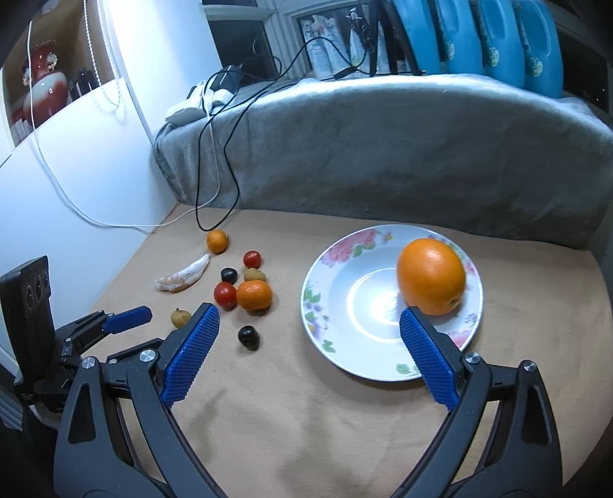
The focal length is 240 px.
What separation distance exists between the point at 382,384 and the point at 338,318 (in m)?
0.078

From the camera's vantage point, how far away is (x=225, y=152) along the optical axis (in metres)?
0.353

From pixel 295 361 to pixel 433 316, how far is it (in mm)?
139

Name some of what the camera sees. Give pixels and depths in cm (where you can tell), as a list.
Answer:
- big orange (431,282): 17.0 cm
- white wall (77,172)
- flowered plate (345,307): 23.2 cm

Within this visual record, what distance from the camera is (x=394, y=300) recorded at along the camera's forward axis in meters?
0.223

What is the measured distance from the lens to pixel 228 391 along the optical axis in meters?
0.192

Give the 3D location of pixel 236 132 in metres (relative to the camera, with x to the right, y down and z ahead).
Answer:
(-0.107, -0.166, 0.320)

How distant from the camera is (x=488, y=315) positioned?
0.577ft

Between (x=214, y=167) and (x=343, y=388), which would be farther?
(x=214, y=167)

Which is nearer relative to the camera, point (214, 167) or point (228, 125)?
point (228, 125)

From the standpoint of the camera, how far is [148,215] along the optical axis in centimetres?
46.5

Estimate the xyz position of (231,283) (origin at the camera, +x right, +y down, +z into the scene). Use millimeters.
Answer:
(-101, 55, 302)

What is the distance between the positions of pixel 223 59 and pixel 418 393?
0.962m

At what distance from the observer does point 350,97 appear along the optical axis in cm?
22.0

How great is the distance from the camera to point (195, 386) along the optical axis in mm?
199

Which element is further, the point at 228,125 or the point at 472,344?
the point at 228,125

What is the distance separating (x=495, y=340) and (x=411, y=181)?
202 mm

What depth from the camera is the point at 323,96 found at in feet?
0.761
